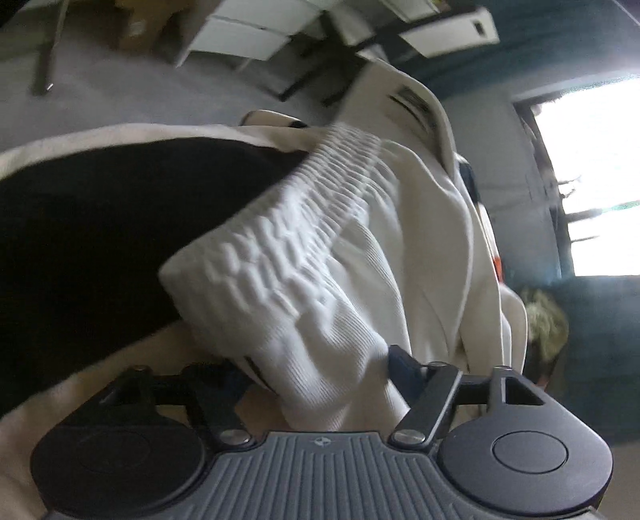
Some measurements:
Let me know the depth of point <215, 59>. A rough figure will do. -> roughly 96 centimetres
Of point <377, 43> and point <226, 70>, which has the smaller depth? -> point <377, 43>
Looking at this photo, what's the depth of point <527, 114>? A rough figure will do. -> roughly 127 centimetres
